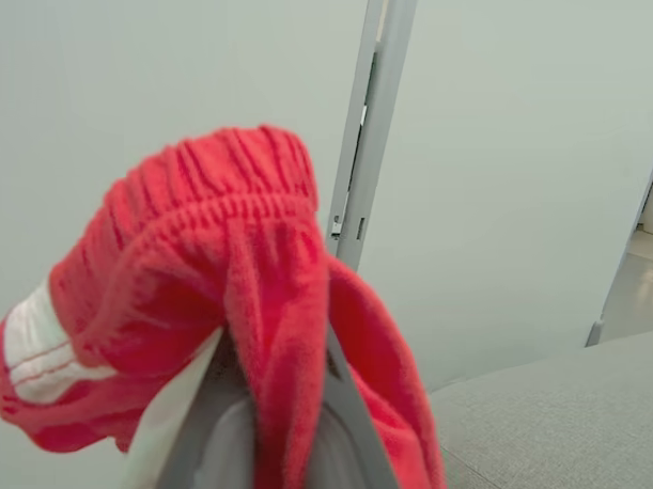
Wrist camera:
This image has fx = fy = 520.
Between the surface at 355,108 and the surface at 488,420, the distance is 46.4cm.
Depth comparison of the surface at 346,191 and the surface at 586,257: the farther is the surface at 586,257.
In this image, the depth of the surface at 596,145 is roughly 120.4cm.
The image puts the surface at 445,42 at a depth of 85.1cm.
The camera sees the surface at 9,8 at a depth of 47.7cm.
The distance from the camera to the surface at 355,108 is 79.1cm.
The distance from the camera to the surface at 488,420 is 61.2cm.
